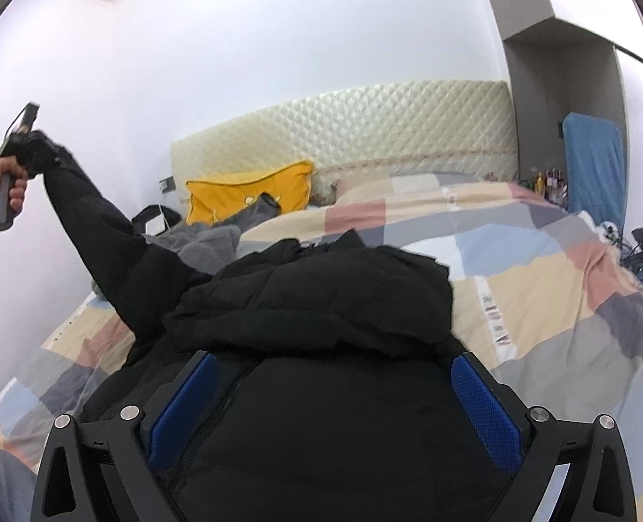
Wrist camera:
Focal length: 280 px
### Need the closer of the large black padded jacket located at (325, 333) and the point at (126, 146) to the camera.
The large black padded jacket located at (325, 333)

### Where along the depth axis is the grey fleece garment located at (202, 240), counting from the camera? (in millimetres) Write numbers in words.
Seven hundred seventy millimetres

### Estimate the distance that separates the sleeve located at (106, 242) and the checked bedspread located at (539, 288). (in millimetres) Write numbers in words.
Seven hundred twenty-two millimetres

